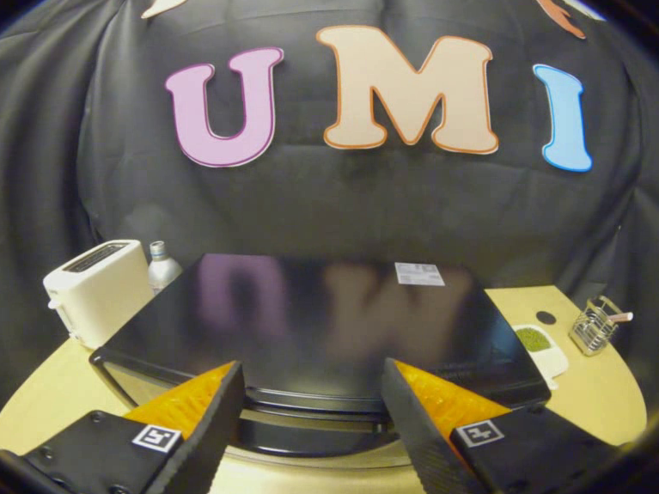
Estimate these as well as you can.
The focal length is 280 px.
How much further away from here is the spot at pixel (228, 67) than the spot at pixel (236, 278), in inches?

8.1

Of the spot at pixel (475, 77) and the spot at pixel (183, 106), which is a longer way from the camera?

spot at pixel (183, 106)

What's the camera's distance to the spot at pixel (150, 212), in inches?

25.6

